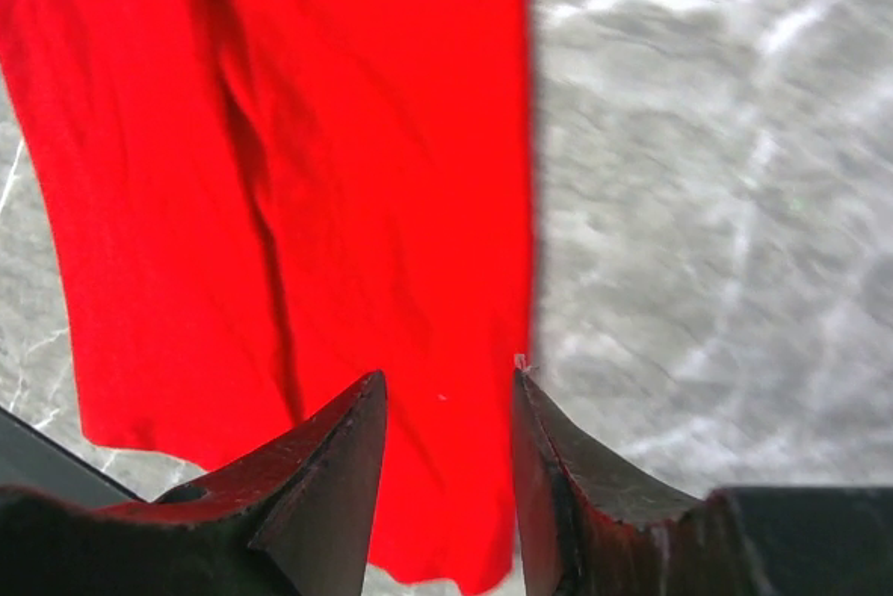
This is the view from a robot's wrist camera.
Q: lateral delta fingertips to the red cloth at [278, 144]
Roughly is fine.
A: 7cm left, roughly.
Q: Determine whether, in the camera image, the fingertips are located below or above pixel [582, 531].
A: The fingertips appear above pixel [582, 531] in the camera image.
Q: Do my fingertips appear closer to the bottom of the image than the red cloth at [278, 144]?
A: Yes.
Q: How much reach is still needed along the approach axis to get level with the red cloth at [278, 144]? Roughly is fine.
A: 11cm ahead.
